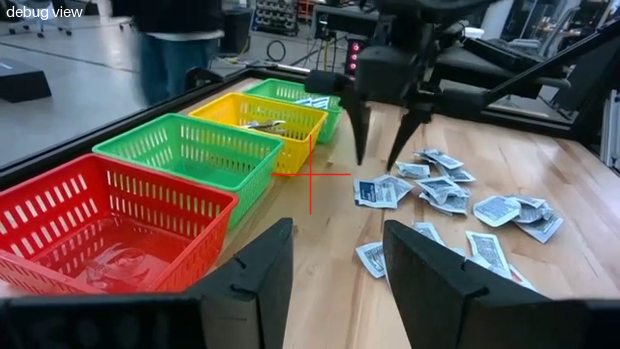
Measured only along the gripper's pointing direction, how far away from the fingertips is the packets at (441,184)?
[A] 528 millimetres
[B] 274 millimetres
[B]
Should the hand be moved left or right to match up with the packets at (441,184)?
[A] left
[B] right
[B]
